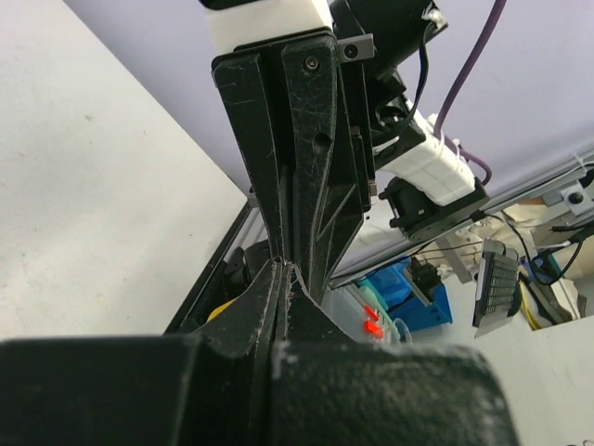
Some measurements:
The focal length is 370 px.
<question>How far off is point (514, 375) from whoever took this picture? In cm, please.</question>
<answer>218.9</answer>
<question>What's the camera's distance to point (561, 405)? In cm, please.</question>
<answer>192.6</answer>
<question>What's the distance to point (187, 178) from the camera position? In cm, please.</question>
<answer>73.2</answer>
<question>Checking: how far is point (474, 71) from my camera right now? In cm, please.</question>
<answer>66.0</answer>
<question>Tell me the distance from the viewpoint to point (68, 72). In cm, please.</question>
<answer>62.1</answer>
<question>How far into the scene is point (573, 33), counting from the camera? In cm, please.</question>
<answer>59.8</answer>
